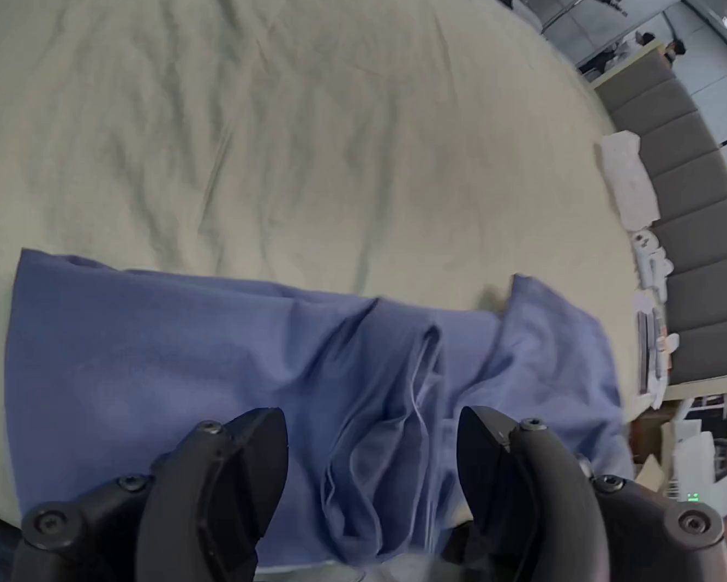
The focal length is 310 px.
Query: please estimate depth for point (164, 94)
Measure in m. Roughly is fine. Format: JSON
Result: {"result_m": 0.14}
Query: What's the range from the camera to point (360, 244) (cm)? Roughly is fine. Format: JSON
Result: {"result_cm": 19}
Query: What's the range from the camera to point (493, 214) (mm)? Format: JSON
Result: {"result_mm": 261}
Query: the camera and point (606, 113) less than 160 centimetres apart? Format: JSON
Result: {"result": true}
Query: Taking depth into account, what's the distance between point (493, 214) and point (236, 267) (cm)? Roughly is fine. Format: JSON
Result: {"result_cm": 22}
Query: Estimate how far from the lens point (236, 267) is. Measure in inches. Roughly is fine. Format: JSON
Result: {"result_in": 6}
